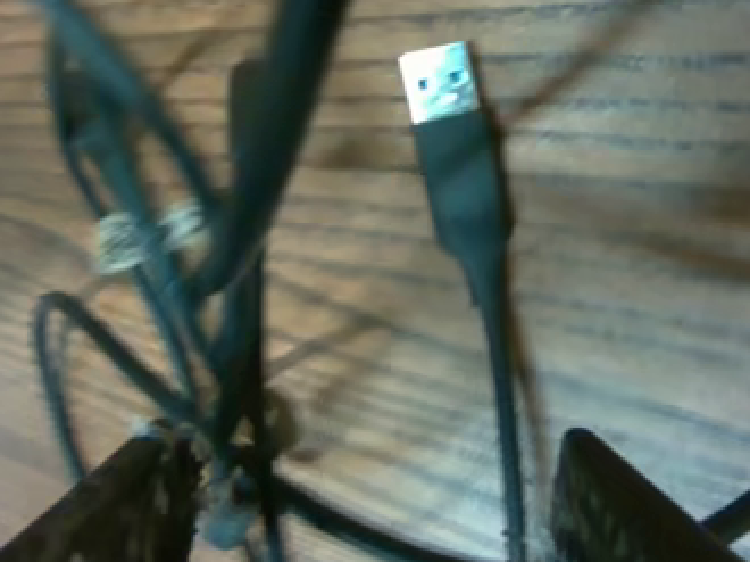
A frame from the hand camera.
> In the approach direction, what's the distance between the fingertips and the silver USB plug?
65 millimeters.
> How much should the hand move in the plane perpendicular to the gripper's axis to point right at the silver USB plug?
10 millimeters to the right, then 32 millimeters up.
